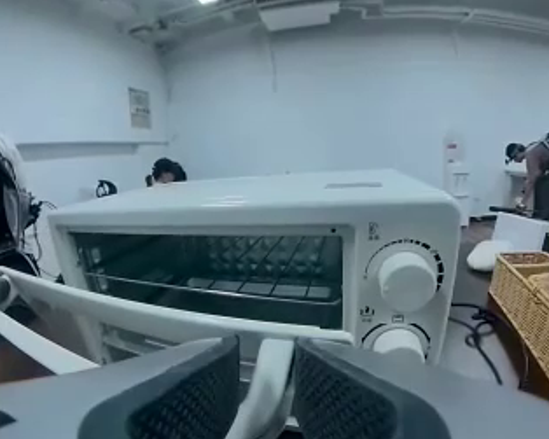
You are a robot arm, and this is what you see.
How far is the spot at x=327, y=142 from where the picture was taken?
136.4 inches.

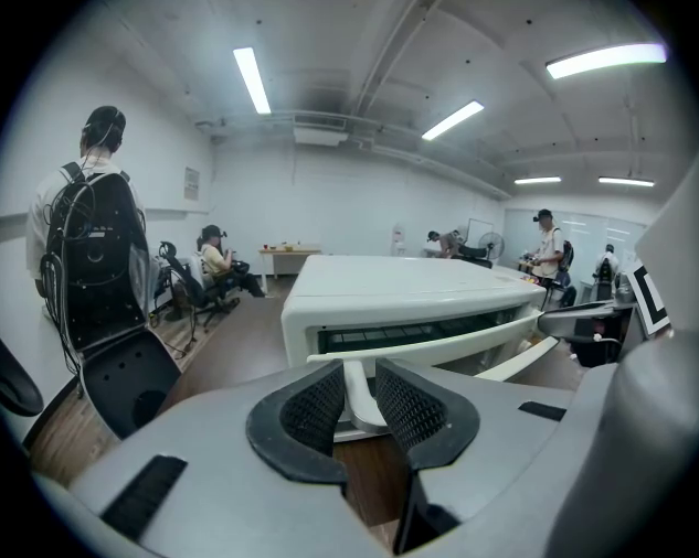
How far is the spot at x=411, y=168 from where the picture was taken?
131.6 inches.

